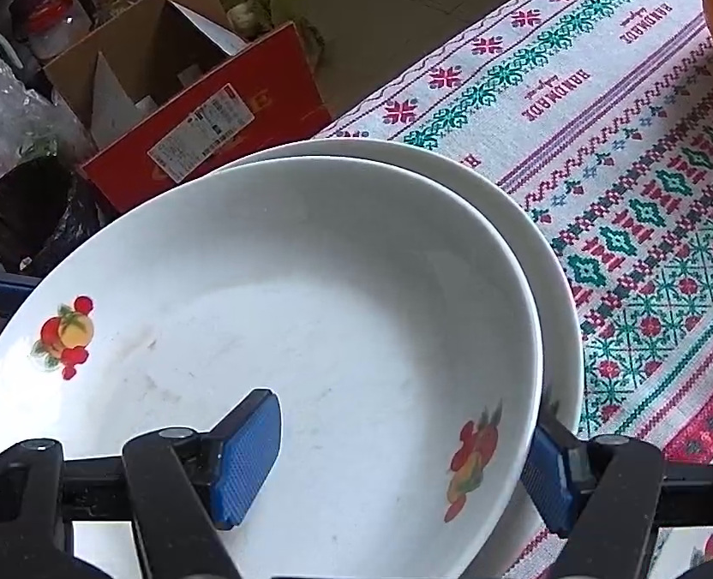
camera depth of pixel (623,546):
6.5 centimetres
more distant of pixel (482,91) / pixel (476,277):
pixel (482,91)
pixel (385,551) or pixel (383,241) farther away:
pixel (383,241)
